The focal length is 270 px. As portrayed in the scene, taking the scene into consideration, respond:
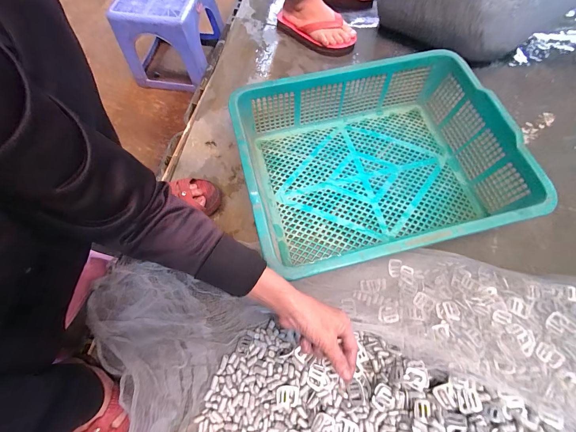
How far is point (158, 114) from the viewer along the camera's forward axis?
0.836m

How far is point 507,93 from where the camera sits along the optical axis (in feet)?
2.317

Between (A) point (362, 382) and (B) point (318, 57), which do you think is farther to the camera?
(B) point (318, 57)

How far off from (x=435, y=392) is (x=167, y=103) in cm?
96.8

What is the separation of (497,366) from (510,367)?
0.017 m

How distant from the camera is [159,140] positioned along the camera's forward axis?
0.786m

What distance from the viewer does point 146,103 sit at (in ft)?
2.787

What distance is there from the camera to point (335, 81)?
0.534 meters

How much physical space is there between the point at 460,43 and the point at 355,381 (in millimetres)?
825

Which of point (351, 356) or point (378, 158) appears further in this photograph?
point (378, 158)

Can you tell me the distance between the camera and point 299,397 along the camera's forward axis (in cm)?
40.3

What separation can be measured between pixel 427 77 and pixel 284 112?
33.4 cm

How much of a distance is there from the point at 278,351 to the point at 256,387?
0.058 metres

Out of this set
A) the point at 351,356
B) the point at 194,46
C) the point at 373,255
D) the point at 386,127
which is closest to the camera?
the point at 351,356

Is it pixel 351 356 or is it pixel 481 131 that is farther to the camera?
pixel 481 131

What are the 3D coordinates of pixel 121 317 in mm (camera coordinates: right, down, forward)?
(-256, 156, 410)

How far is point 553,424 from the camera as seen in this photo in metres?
0.329

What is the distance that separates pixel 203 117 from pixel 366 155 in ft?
1.285

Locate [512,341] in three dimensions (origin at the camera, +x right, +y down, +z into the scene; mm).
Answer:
(335, 187, 398)

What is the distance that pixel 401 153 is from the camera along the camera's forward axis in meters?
0.597

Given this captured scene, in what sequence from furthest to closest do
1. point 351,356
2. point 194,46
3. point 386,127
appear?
point 194,46 > point 386,127 > point 351,356

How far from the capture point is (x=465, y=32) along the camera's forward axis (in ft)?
2.172

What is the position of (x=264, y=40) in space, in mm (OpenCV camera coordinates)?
(-66, -485, 738)
